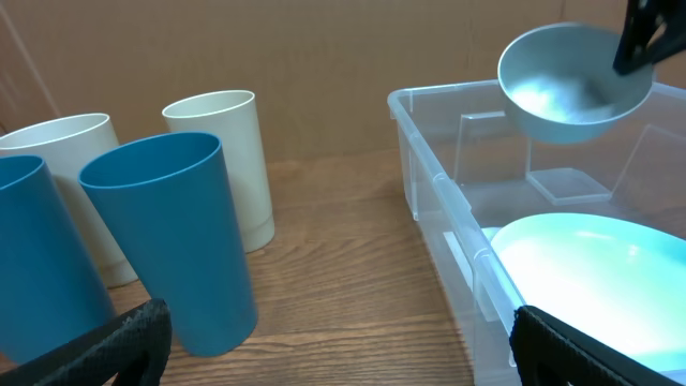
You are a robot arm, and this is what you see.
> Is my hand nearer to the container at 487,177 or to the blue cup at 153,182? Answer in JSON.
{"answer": "blue cup"}
